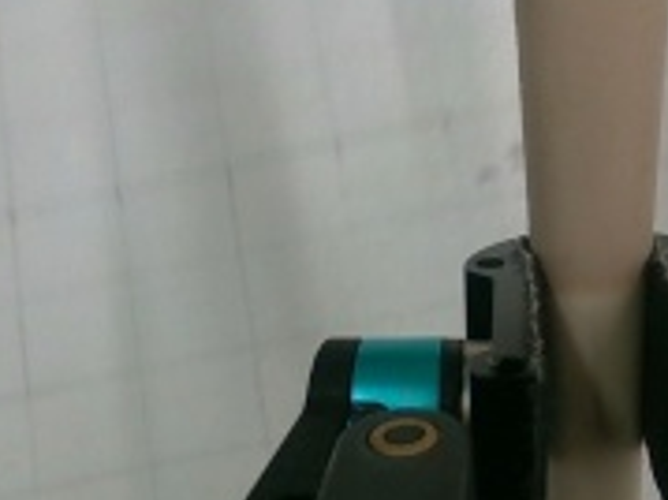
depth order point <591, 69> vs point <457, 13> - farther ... Point <457, 13>.
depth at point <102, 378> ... 18 centimeters.
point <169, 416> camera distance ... 17 centimeters.
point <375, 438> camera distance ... 7 centimeters.
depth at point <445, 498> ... 6 centimeters.
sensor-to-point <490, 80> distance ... 17 centimeters.
